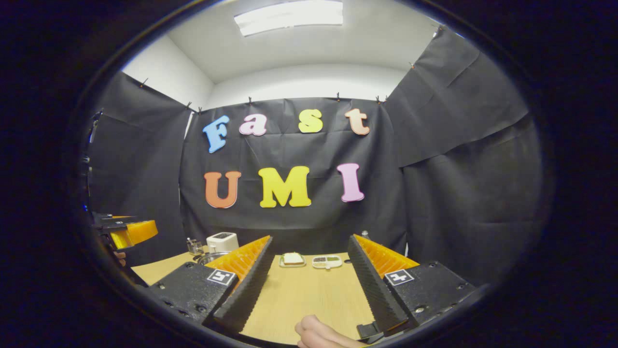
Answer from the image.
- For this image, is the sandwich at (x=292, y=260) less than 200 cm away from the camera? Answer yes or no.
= yes
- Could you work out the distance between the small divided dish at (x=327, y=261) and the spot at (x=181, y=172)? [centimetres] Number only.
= 135.4
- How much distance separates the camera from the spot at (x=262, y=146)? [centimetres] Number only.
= 114.8
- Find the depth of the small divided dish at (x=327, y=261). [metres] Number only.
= 0.757
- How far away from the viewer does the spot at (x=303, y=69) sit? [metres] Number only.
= 1.714
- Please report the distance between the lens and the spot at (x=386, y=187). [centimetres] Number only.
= 112.1
